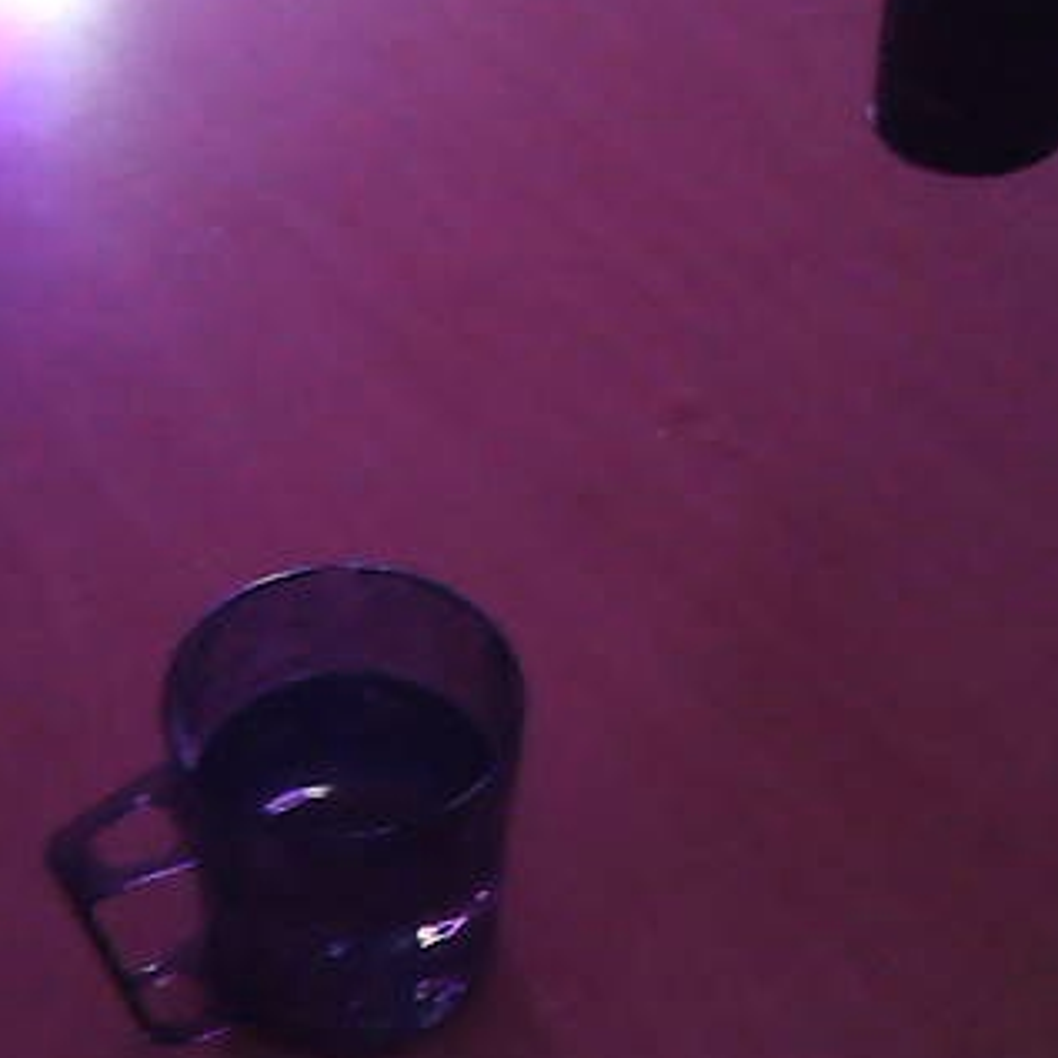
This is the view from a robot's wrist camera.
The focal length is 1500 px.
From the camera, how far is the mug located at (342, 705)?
approximately 0.347 metres
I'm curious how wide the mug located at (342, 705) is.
approximately 0.084 metres
